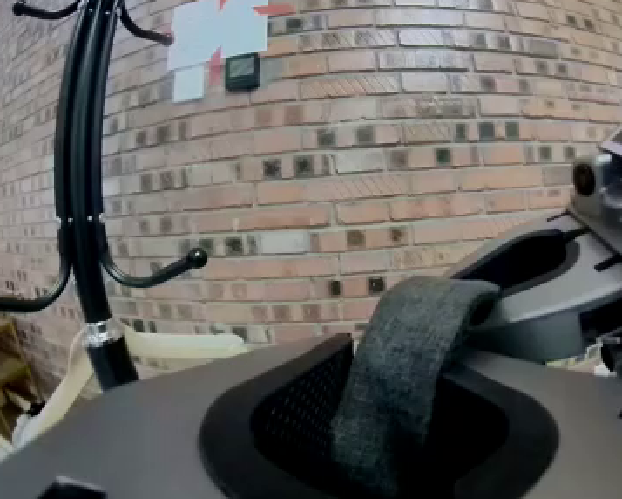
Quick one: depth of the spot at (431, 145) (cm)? About 51.9 cm.
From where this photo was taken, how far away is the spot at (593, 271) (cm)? I'd say 6.7 cm.
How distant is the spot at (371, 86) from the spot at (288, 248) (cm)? About 42.9 cm apart.
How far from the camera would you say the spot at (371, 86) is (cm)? 51.5 cm, roughly.
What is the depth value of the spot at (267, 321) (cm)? It's roughly 68.3 cm from the lens.
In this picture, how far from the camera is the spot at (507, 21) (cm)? It's roughly 39.8 cm from the lens.
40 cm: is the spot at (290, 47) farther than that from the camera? Yes.
